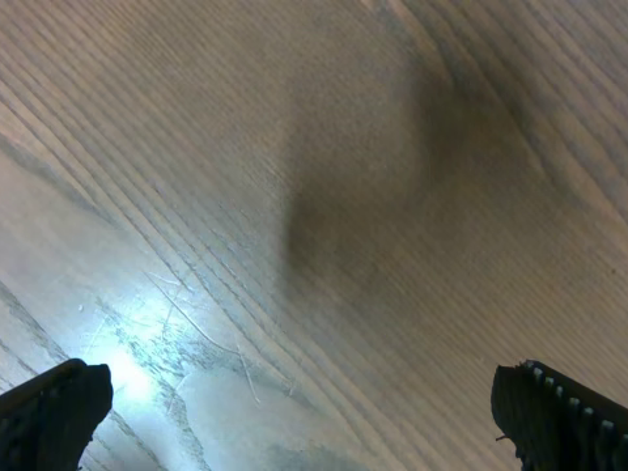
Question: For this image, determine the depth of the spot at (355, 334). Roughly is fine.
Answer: Around 0.23 m

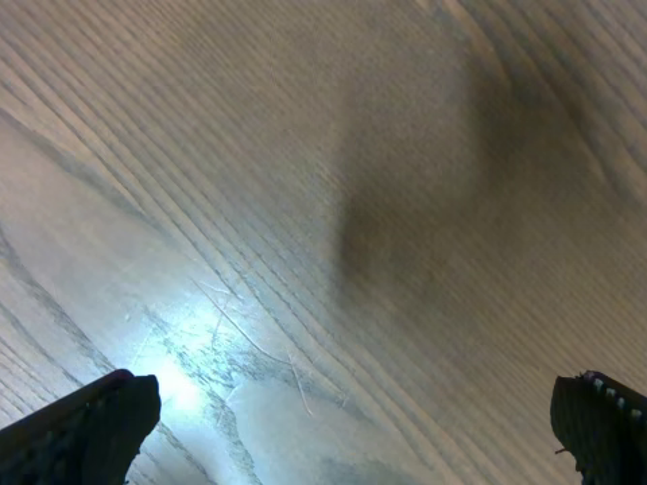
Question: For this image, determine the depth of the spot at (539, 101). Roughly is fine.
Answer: Around 0.23 m

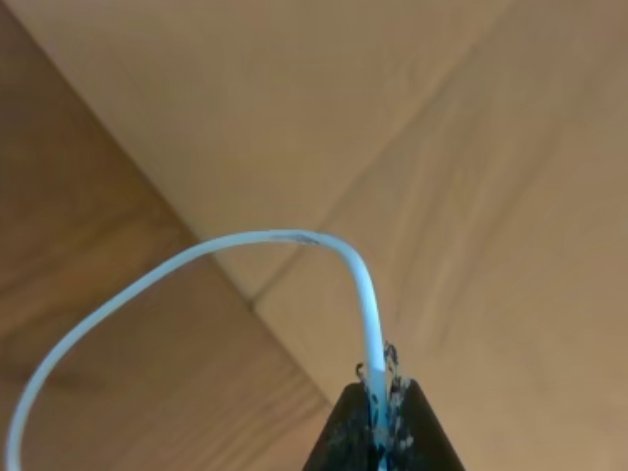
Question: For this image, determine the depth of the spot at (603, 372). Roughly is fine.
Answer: Around 0.26 m

